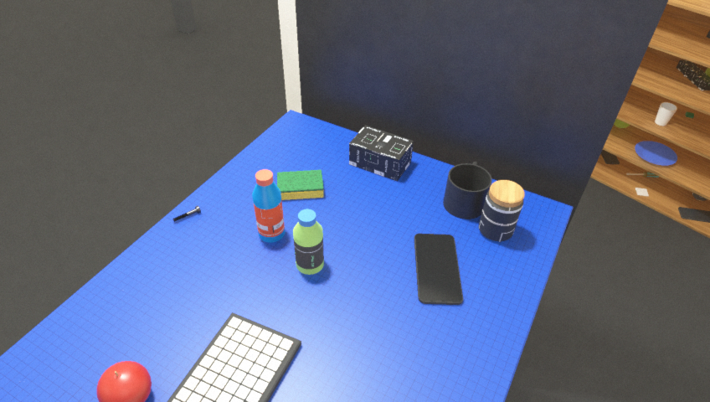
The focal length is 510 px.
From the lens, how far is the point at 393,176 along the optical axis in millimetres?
1114

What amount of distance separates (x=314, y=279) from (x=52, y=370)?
43.0cm

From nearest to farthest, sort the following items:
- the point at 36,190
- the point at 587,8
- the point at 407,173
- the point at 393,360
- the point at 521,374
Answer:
the point at 393,360, the point at 587,8, the point at 407,173, the point at 521,374, the point at 36,190

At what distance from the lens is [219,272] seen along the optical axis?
0.929 m

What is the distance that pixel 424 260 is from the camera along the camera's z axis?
0.948m

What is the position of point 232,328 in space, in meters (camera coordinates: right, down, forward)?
(-0.197, 0.205, 0.826)

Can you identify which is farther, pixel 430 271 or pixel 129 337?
pixel 430 271

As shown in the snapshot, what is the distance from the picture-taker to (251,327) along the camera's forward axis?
2.731 ft

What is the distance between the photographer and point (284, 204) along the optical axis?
106.1 cm

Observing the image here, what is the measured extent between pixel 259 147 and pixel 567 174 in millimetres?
689

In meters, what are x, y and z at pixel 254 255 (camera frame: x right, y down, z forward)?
(-0.189, 0.101, 0.961)

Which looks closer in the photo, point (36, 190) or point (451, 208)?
point (451, 208)

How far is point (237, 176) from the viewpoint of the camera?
1.123m

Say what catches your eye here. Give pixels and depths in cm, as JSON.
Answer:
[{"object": "mug", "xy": [463, 198], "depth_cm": 100.5}, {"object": "box", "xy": [380, 152], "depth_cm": 109.2}, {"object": "sponge", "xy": [300, 184], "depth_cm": 106.6}, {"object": "phone", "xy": [437, 270], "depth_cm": 93.3}]

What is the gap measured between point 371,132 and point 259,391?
60.9cm

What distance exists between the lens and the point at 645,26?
0.866 metres

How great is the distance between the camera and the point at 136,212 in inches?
87.77

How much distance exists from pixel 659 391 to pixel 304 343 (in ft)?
4.687
